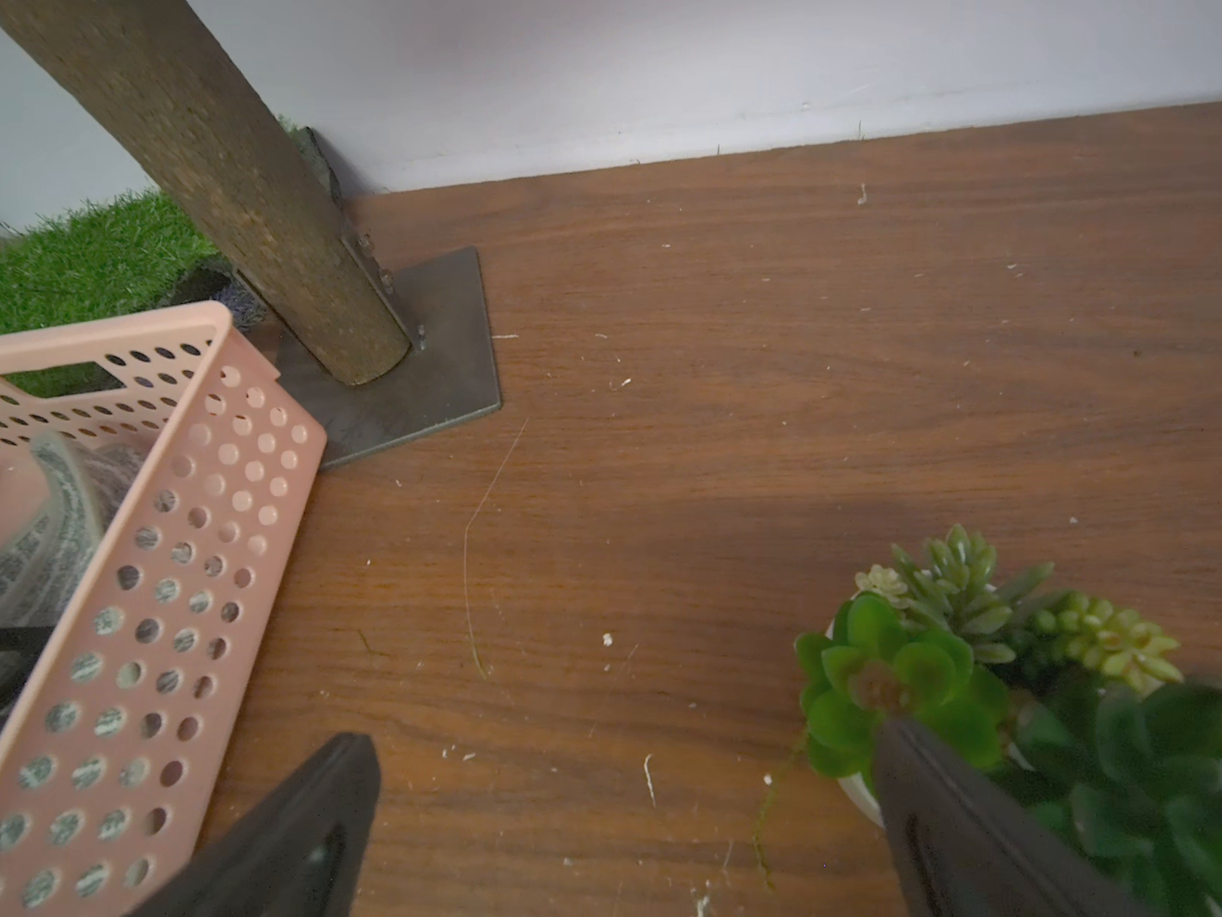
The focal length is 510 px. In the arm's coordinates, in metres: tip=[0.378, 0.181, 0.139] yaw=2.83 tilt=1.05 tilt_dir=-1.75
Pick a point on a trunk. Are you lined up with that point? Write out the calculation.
Trunk: pixel (232, 182)
Where the gripper would land if lowered vertically: (674, 784)
Offset right in the image ~ -0.164 m
Offset up in the image ~ 0.207 m
Image right, in the arm's axes = (cos(yaw), sin(yaw)) = (cos(2.83), sin(2.83)) = (-0.952, 0.307)
Image up, in the arm's axes = (-sin(yaw), cos(yaw)) = (-0.307, -0.952)
Move = offset right * image right + offset up * image up = -0.164 * (-0.952, 0.307) + 0.207 * (-0.307, -0.952) = (0.093, -0.247) m
New position = tip + move = (0.378, 0.181) + (0.093, -0.247) = (0.471, -0.066) m
Length of the move = sqrt(0.093**2 + (-0.247)**2) = 0.264 m
Lined up (within 0.02 m)? 0.264 >= 0.02, so no
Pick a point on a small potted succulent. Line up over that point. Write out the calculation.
Small potted succulent: pixel (963, 658)
Where the gripper would land if lowered vertically: (674, 784)
Offset right in the image ~ 0.086 m
Offset up in the image ~ 0.024 m
Image right, in the arm's axes = (cos(yaw), sin(yaw)) = (cos(2.83), sin(2.83)) = (-0.952, 0.307)
Image up, in the arm's axes = (-sin(yaw), cos(yaw)) = (-0.307, -0.952)
Move = offset right * image right + offset up * image up = 0.086 * (-0.952, 0.307) + 0.024 * (-0.307, -0.952) = (-0.089, 0.004) m
New position = tip + move = (0.378, 0.181) + (-0.089, 0.004) = (0.289, 0.185) m
Length of the move = sqrt((-0.089)**2 + 0.004**2) = 0.089 m
Already lined up (within 0.02 m)? 0.089 >= 0.02, so no
